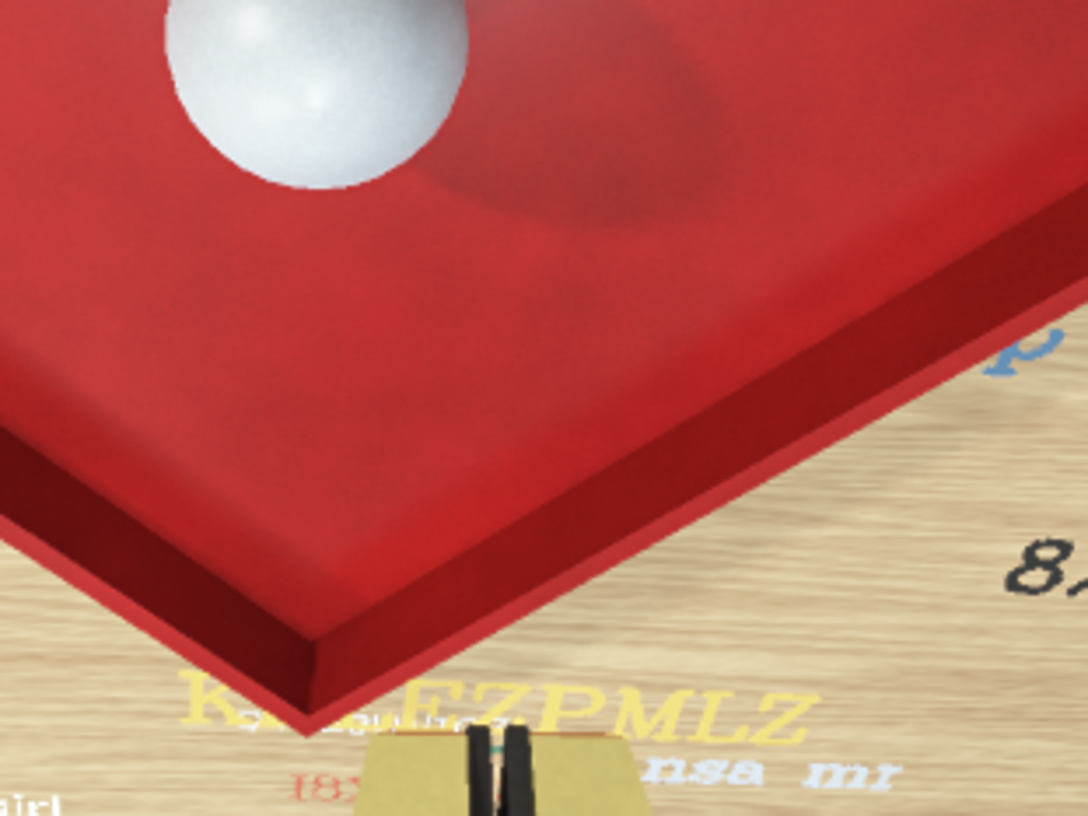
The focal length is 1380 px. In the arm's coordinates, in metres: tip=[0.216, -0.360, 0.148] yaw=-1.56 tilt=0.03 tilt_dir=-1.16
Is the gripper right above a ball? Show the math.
Ball: at (316, 36)
Spot straight below the gripper: (437, 92)
Offset right in the picture ≈ -0.016 m
Offset up in the picture ≈ 0.011 m
Picture right, in the arm's axes = (cos(yaw), sin(yaw)) = (cos(-1.56), sin(-1.56)) = (0.011, -1.000)
Picture up, in the arm's axes = (-sin(yaw), cos(yaw)) = (1.000, 0.011)
Move = offset right × picture right + offset up × picture up = -0.016 × (0.011, -1.000) + 0.011 × (1.000, 0.011) = (0.011, 0.016) m
Goal = tip + move = (0.216, -0.360) + (0.011, 0.016) = (0.227, -0.344) m
Distance to move = √(0.011² + 0.016²) = 0.019 m
Lined up (within 0.02 m)? 0.019 < 0.02, so yes
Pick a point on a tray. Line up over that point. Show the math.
Tray: at (673, 162)
Spot straight below the gripper: (437, 92)
Offset right in the picture ≈ 0.043 m
Offset up in the picture ≈ -0.033 m
Picture right, in the arm's axes = (cos(yaw), sin(yaw)) = (cos(-1.56), sin(-1.56)) = (0.011, -1.000)
Picture up, in the arm's axes = (-sin(yaw), cos(yaw)) = (1.000, 0.011)
Move = offset right × picture right + offset up × picture up = 0.043 × (0.011, -1.000) + (-0.033) × (1.000, 0.011) = (-0.033, -0.043) m
Goal = tip + move = (0.216, -0.360) + (-0.033, -0.043) = (0.183, -0.403) m
Distance to move = √((-0.033)² + (-0.043)²) = 0.054 m
Lined up already (within 0.02 m)? 0.054 ≥ 0.02, so no
